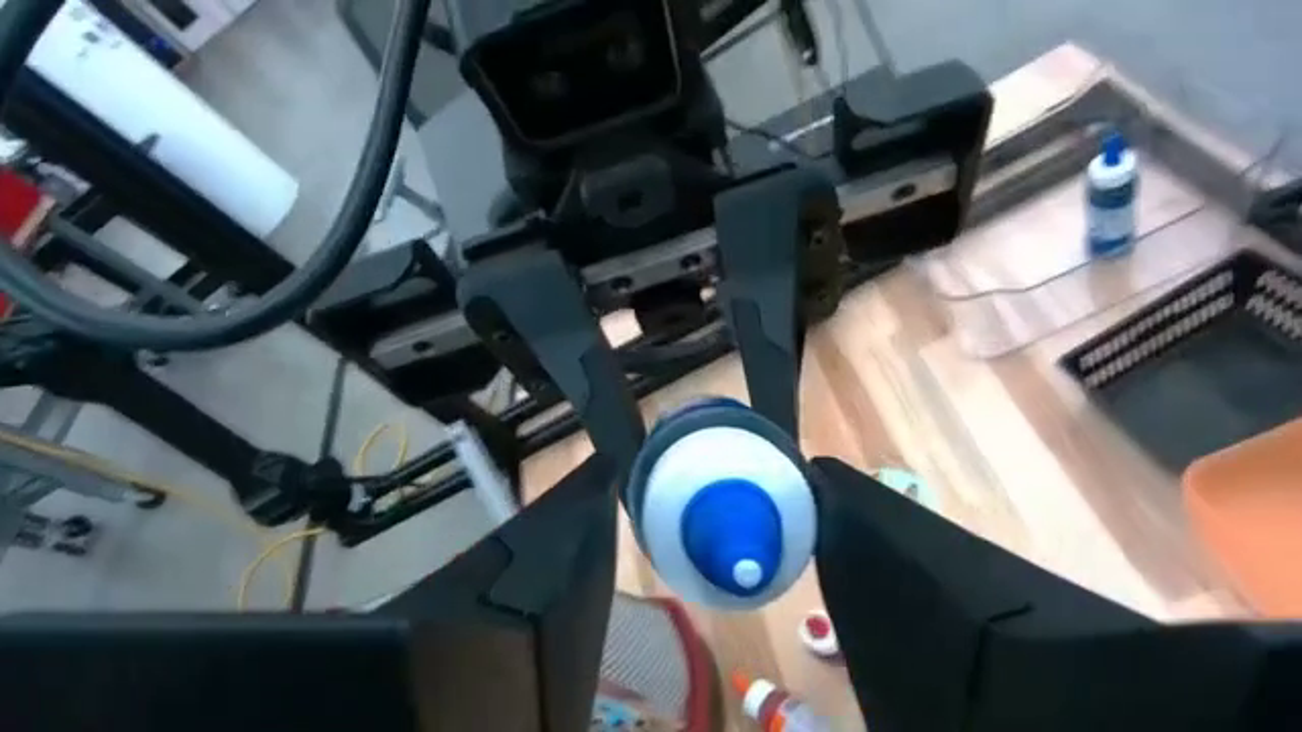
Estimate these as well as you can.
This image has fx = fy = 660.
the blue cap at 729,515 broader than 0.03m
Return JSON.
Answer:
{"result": false}
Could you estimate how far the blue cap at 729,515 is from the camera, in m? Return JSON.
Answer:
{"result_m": 0.096}
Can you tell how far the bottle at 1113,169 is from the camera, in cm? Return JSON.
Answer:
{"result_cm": 53.7}
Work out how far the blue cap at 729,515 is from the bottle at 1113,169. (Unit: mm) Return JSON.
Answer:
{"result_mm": 602}
